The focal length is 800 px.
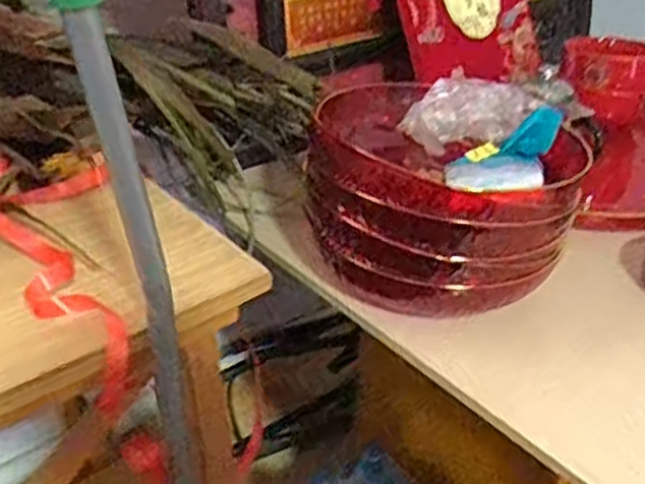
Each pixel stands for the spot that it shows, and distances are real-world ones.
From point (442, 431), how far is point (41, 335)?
1.616 ft

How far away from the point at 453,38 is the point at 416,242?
1.143 feet

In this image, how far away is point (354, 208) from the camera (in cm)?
55.1

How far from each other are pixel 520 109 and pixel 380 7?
0.224m

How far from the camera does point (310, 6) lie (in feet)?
2.530

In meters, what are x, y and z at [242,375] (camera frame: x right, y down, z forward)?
(-0.112, 0.189, 1.147)

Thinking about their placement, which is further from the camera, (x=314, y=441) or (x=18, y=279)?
(x=314, y=441)

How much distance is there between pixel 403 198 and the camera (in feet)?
1.735

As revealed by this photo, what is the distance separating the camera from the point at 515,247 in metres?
0.543

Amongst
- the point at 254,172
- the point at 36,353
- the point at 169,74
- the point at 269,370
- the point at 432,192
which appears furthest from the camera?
the point at 269,370

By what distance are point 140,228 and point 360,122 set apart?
0.290 metres

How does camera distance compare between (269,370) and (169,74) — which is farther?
(269,370)

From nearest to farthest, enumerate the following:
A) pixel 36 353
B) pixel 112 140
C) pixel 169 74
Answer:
1. pixel 112 140
2. pixel 36 353
3. pixel 169 74

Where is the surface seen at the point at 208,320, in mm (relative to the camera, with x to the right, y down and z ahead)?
(-75, 52, 537)

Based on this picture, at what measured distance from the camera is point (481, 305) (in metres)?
0.577

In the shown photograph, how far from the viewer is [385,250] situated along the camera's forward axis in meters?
0.555

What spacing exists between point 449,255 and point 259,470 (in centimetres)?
70.4

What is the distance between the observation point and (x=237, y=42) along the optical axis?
0.610 metres

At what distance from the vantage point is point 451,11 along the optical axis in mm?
816

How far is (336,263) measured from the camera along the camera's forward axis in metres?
0.595

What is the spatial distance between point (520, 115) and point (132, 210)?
13.55 inches

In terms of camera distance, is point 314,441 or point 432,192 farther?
point 314,441

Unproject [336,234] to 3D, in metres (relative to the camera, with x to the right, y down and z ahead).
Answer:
(0.010, -0.006, 0.575)
